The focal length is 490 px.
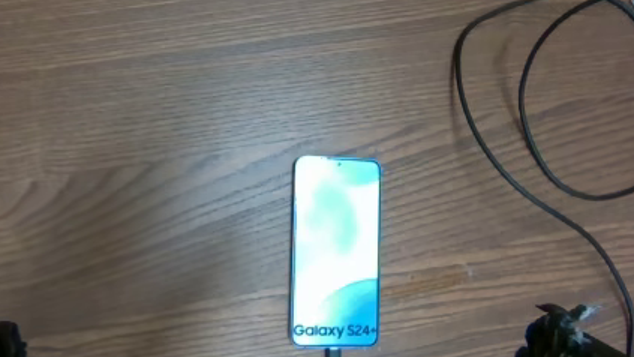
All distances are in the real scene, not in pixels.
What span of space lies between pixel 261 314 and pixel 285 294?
26mm

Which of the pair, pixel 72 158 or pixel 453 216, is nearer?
pixel 72 158

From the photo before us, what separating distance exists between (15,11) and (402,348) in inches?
17.05

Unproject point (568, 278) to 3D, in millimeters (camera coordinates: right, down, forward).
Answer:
(231, 92, 477)

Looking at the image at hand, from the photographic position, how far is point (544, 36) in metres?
0.489

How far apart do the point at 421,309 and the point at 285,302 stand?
122 millimetres

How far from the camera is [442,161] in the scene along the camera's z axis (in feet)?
1.495

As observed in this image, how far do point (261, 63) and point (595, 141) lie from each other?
0.329 m

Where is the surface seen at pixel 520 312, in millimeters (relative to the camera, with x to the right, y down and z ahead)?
(183, 122, 463)

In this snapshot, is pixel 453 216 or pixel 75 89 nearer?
pixel 75 89

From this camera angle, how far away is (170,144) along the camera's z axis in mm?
396

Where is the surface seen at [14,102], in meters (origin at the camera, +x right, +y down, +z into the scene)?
(-0.245, -0.061, 0.368)

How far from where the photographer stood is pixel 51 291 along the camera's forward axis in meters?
0.364

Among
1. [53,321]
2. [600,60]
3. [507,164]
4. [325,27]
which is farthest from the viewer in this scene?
[600,60]

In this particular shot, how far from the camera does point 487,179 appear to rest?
465 mm

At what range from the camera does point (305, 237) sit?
1.347ft

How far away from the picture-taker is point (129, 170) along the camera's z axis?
38.6 cm

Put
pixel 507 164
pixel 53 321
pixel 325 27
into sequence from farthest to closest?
pixel 507 164, pixel 325 27, pixel 53 321

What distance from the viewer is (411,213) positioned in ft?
1.457

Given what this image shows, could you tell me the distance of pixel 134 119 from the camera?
391 mm

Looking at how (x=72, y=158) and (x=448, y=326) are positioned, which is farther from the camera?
(x=448, y=326)

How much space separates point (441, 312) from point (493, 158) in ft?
0.472

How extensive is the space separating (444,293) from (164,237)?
9.82 inches
